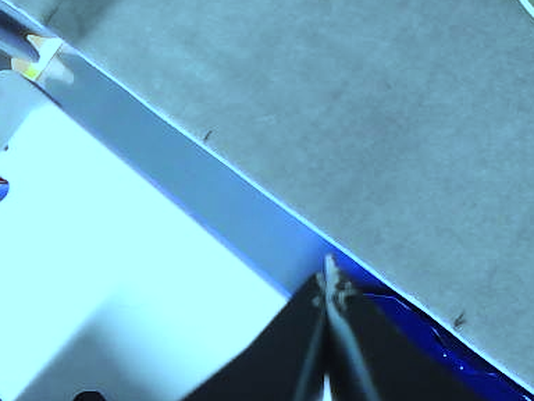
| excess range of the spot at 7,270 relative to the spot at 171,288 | 2.8 in |
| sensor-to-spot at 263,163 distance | 16.6 in |
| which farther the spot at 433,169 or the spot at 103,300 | The spot at 103,300 |
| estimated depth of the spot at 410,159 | 14.6 in |
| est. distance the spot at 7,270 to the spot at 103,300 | 3.8 in |
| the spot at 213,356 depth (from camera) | 16.1 in |
